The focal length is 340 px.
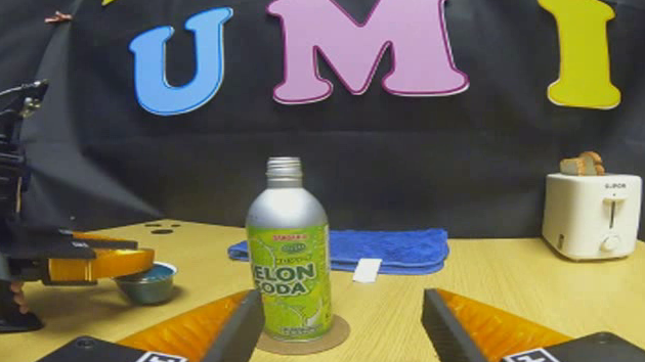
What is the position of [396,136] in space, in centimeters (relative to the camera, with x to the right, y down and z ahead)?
(12.8, -8.7, 54.5)

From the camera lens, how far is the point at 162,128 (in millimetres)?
673

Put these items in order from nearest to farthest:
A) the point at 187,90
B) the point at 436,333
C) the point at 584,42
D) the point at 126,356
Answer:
the point at 126,356
the point at 436,333
the point at 584,42
the point at 187,90

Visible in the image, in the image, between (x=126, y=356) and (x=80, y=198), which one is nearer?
(x=126, y=356)

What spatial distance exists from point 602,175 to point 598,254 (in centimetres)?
13.1

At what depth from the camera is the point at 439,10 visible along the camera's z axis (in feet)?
1.541

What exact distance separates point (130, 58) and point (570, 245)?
38.96 inches

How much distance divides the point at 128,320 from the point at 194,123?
509 mm

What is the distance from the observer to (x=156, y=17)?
624 millimetres

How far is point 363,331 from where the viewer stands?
0.255 meters

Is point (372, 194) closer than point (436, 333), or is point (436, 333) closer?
point (436, 333)

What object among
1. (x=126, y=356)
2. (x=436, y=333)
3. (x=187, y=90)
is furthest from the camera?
(x=187, y=90)

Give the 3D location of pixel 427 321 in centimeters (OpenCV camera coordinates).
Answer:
(4.9, 7.6, 13.5)

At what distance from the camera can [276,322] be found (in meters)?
0.234

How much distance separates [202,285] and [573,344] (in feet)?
1.265

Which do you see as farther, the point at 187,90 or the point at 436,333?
the point at 187,90

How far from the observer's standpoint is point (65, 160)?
0.658 m

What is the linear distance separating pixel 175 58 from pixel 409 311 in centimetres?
70.9

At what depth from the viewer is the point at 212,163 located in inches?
26.02

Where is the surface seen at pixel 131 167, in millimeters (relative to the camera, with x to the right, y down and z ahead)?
(-478, -37, 712)

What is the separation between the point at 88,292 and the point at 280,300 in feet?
0.894

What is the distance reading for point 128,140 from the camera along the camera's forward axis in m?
0.703

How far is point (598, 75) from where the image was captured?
39.2 cm
